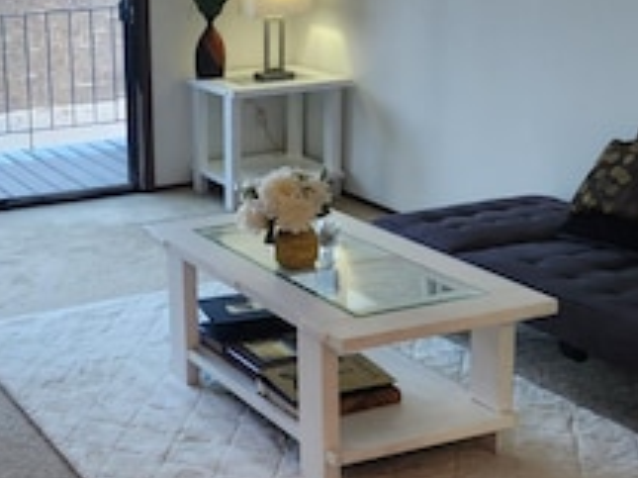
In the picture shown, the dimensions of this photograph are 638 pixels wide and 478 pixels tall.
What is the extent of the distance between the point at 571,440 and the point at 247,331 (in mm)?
869

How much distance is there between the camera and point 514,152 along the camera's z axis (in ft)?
16.2

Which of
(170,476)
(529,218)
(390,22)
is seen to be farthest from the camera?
(390,22)

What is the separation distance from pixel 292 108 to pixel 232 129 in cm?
68

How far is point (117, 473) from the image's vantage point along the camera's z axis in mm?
3048

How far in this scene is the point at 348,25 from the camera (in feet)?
18.8

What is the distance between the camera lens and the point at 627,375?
371 centimetres

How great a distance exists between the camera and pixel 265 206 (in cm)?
324

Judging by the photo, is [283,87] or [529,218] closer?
[529,218]

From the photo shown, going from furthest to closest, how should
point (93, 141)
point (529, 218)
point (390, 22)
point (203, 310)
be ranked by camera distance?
point (93, 141), point (390, 22), point (529, 218), point (203, 310)

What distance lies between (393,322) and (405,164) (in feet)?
8.75

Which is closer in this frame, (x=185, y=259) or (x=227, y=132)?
(x=185, y=259)

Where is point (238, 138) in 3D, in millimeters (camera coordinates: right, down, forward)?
(-385, -485, 5988)

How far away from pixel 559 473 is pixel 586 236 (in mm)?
1080

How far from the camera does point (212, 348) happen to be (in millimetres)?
3521

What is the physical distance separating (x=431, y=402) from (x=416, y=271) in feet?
1.11

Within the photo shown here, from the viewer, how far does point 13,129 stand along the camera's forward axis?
623cm

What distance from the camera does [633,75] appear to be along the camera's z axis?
14.3 feet

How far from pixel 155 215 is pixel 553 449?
105 inches

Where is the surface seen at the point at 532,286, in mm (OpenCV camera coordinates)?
(575, 128, 3631)

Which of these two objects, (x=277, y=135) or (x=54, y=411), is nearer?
(x=54, y=411)

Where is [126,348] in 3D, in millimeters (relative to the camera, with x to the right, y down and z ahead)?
(-600, 346, 3861)

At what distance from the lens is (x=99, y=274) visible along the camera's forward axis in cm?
466
